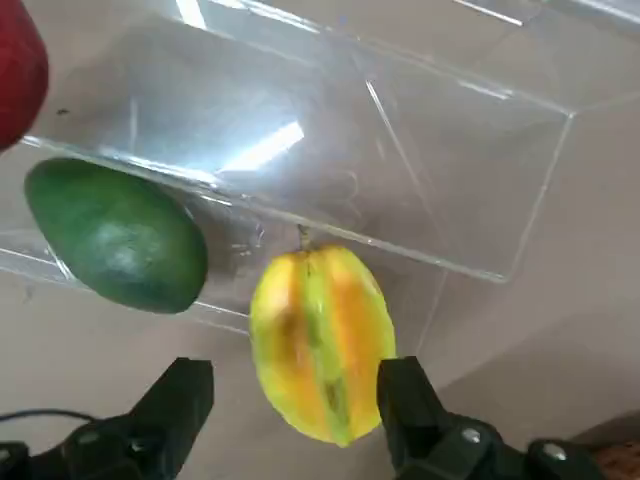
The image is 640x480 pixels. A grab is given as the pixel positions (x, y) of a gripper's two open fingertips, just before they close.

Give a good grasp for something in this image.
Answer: [[99, 143], [153, 316]]

